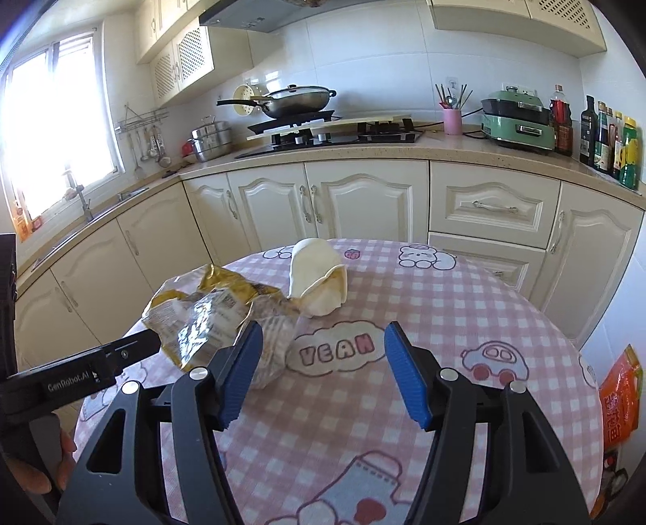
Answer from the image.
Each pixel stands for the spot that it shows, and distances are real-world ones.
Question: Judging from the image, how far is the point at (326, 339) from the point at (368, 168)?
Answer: Around 601mm.

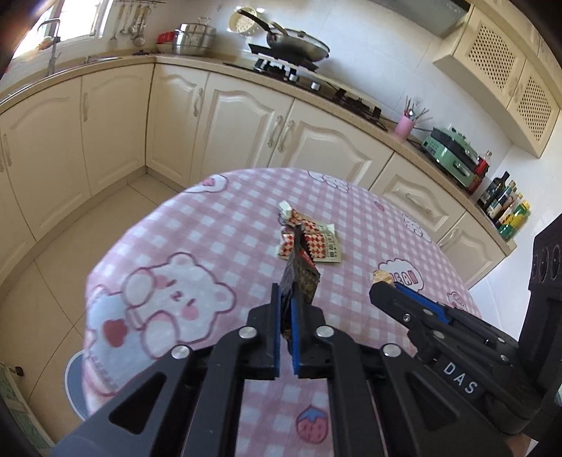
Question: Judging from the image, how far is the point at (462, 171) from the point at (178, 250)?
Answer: Around 1031mm.

